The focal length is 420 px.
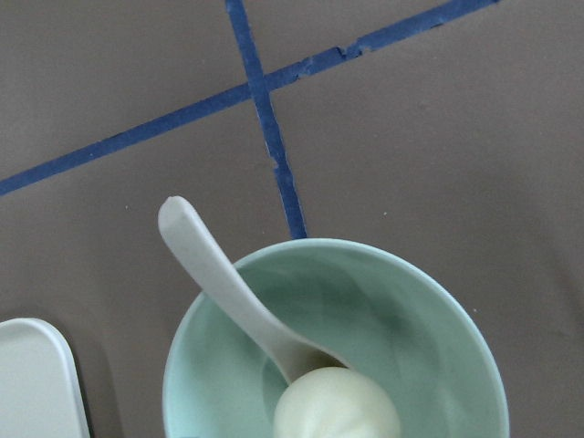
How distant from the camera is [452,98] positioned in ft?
0.693

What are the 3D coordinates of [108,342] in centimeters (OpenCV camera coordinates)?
(-11.2, 7.6, 25.5)

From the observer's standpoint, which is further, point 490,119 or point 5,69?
point 5,69

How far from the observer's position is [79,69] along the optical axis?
10.50 inches

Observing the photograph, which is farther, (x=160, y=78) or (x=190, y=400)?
(x=160, y=78)

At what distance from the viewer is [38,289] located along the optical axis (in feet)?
0.884

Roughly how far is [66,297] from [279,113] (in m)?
0.175

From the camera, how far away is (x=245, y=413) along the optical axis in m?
0.212

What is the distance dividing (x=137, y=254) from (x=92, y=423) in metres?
0.108

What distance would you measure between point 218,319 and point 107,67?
0.175 meters

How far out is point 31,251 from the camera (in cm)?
27.2

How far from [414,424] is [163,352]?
5.60 inches

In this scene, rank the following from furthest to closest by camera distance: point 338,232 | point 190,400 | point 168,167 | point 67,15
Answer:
1. point 67,15
2. point 168,167
3. point 338,232
4. point 190,400

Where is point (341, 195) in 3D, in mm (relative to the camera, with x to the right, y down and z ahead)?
(26, -12, 223)

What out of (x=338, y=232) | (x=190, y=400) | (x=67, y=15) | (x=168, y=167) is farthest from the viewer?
(x=67, y=15)

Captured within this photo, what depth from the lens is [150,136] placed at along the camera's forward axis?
0.830 feet

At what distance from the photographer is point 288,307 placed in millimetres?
217

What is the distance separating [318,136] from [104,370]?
18.9 centimetres

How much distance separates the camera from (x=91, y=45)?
26.5 cm

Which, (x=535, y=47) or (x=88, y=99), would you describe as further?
(x=88, y=99)

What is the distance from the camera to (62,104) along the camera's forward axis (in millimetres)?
269

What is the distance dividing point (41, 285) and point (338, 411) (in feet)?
0.662

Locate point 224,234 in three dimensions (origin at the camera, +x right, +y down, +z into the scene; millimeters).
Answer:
(-39, 9, 239)
